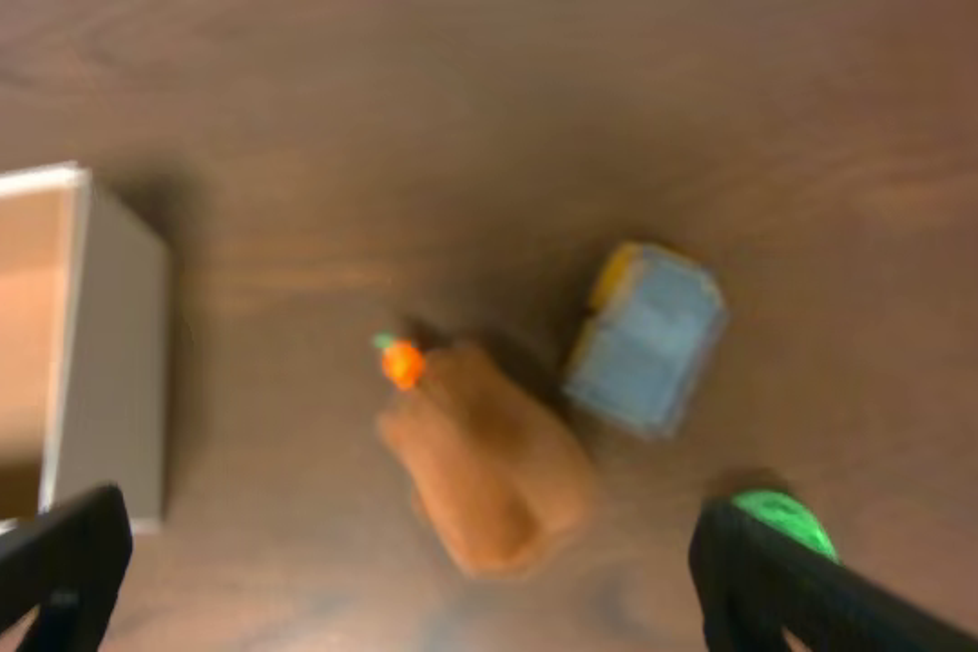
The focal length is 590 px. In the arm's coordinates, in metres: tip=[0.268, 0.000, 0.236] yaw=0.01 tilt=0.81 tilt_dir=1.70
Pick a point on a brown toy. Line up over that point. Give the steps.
Brown toy: at (493, 451)
Spot straight below the gripper: (457, 550)
Gap right in the picture ~ 0.017 m
Gap up in the picture ~ 0.042 m
Picture right, in the arm's axes = (cos(yaw), sin(yaw)) = (cos(0.01), sin(0.01)) = (1.000, 0.010)
Picture up, in the arm's axes = (-sin(yaw), cos(yaw)) = (-0.010, 1.000)
Move = gap right * picture right + gap up * picture up = 0.017 * (1.000, 0.010) + 0.042 * (-0.010, 1.000) = (0.017, 0.042) m
New position = tip + move = (0.268, 0.000) + (0.017, 0.042) = (0.285, 0.042) m
Distance to move = sqrt(0.017**2 + 0.042**2) = 0.045 m
Lined up already (within 0.02 m)? 0.045 >= 0.02, so no
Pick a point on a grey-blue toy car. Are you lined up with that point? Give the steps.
Grey-blue toy car: at (651, 341)
Spot straight below the gripper: (457, 550)
Gap right in the picture ~ 0.094 m
Gap up in the picture ~ 0.094 m
Picture right, in the arm's axes = (cos(yaw), sin(yaw)) = (cos(0.01), sin(0.01)) = (1.000, 0.010)
Picture up, in the arm's axes = (-sin(yaw), cos(yaw)) = (-0.010, 1.000)
Move = gap right * picture right + gap up * picture up = 0.094 * (1.000, 0.010) + 0.094 * (-0.010, 1.000) = (0.093, 0.095) m
New position = tip + move = (0.268, 0.000) + (0.093, 0.095) = (0.361, 0.095) m
Distance to move = sqrt(0.093**2 + 0.095**2) = 0.133 m
Lined up (within 0.02 m)? 0.133 >= 0.02, so no
